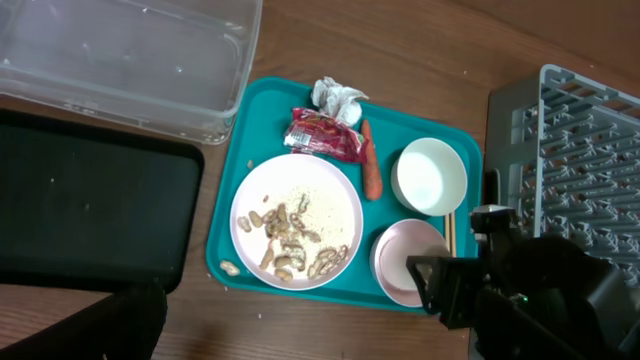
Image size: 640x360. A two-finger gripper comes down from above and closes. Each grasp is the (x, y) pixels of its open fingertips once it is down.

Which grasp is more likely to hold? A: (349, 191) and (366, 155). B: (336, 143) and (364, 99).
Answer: B

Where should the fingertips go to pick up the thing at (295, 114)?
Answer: [[284, 114], [344, 119]]

